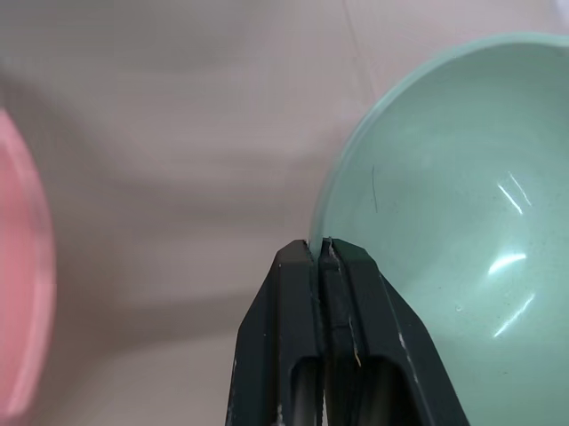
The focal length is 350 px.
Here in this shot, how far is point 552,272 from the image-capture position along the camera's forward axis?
13.7cm

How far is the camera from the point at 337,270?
76 millimetres

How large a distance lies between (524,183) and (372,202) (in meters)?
0.062

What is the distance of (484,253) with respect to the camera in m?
0.134

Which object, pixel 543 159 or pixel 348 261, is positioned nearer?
pixel 348 261

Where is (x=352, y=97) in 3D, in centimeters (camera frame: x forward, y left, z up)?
(19.7, -4.1, 6.5)

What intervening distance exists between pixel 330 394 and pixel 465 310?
95mm

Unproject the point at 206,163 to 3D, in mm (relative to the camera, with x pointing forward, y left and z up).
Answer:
(149, 31, 21)

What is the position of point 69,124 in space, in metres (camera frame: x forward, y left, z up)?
(0.128, 0.077, 0.032)

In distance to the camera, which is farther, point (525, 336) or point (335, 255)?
point (525, 336)

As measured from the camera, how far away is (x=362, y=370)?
0.060m

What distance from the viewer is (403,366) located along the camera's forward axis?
0.057 metres

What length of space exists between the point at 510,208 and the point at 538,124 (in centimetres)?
3.1

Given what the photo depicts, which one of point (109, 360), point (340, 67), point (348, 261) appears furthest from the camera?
point (340, 67)

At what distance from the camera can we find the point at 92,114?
0.132 m

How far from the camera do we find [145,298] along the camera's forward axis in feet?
0.412

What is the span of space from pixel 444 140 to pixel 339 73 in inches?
3.74

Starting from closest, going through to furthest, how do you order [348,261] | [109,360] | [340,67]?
[348,261] < [109,360] < [340,67]

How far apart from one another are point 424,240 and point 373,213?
0.086ft

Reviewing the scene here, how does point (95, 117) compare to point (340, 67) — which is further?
point (340, 67)

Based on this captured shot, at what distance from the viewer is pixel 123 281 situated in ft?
0.405

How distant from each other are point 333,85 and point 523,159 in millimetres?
101

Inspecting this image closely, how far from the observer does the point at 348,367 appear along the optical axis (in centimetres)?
6.1
